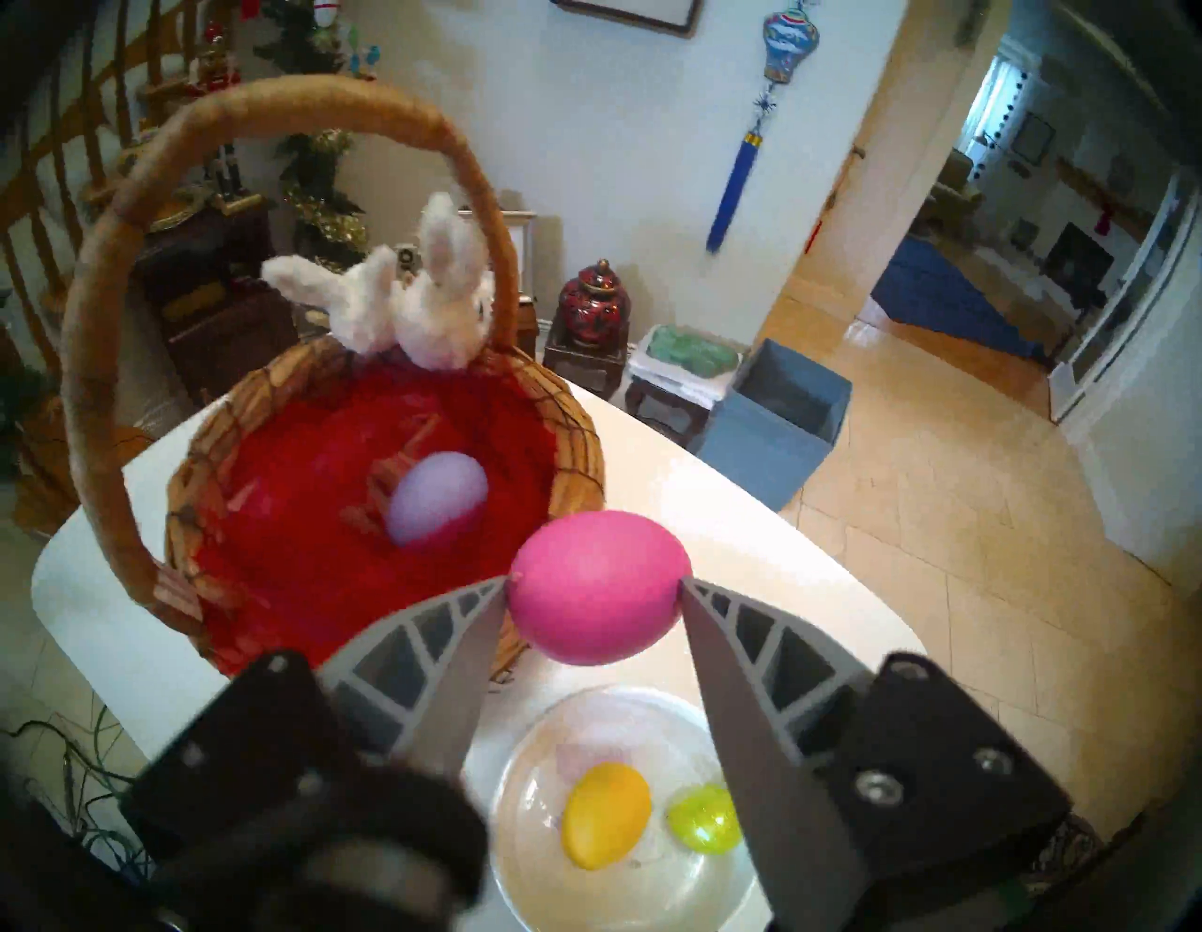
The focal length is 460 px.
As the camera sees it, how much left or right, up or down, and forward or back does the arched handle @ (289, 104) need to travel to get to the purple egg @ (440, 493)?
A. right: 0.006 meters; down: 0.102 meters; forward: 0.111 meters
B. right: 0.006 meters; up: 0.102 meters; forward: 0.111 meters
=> A
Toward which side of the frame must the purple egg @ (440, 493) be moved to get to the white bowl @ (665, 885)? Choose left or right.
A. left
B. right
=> B
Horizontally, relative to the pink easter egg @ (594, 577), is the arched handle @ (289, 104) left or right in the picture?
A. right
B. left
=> B
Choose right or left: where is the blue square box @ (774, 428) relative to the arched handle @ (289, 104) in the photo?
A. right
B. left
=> A
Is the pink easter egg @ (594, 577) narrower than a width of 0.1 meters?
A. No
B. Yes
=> B
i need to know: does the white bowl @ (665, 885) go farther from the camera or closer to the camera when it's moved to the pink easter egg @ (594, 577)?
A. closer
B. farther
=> A
